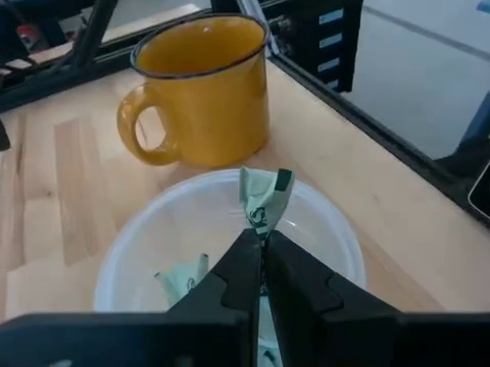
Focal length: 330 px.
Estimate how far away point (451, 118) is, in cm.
147.6
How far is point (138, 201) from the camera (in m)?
0.28
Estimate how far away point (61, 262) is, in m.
0.25
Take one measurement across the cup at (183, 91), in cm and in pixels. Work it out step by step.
Real size ≈ 10.8 cm
Endpoints: (131, 91), (266, 91)
Apparent size = 266 - 131 = 135 px
